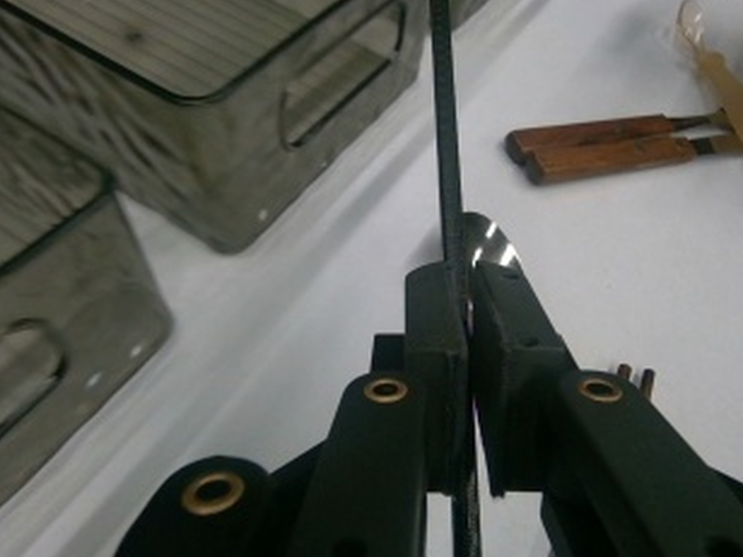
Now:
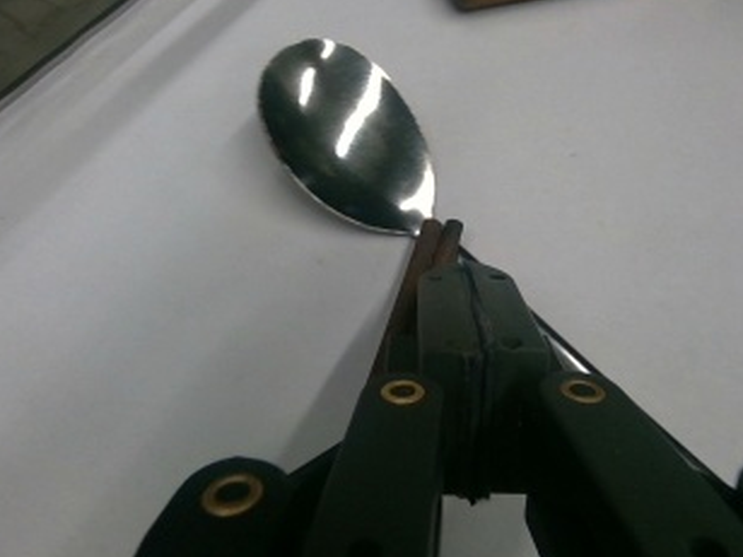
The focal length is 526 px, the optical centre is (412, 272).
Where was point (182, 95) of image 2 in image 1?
[369, 231]
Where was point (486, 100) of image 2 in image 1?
[554, 247]
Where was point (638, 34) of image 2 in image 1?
[643, 207]
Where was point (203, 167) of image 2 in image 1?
[389, 281]
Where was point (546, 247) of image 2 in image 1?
[595, 343]
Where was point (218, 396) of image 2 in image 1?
hidden
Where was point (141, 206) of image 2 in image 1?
[355, 303]
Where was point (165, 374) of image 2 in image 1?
hidden
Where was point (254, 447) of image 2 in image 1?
hidden
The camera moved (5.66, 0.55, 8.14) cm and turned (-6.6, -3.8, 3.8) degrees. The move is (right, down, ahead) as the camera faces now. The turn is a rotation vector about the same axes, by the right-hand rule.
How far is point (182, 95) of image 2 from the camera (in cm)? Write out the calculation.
Match in image 1: (369, 231)
Lens distortion: small
Without the rotation = (369, 231) rotated by (6.6, 3.8, -3.8) degrees = (399, 171)
Parallax in x = 399 - 182 = 217 px
Pixels from centre = 399 - 412 = -13 px
Depth = (focal length * move right - pixels from centre * move ahead) / parallax = (526 * 5.66 - (-13) * 8.14) / 217 = (2977.16 - (-105.82)) / 217 = 3082.98 / 217 = 14.2 cm
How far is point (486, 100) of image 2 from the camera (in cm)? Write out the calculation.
Match in image 1: (554, 247)
Lens distortion: small
Without the rotation = (554, 247) rotated by (6.6, 3.8, -3.8) degrees = (590, 174)
Parallax in x = 590 - 486 = 104 px
Pixels from centre = 590 - 412 = 178 px
Depth = (focal length * move right - pixels from centre * move ahead) / parallax = (526 * 5.66 - 178 * 8.14) / 104 = (2977.16 - 1448.92) / 104 = 1528.24 / 104 = 14.7 cm
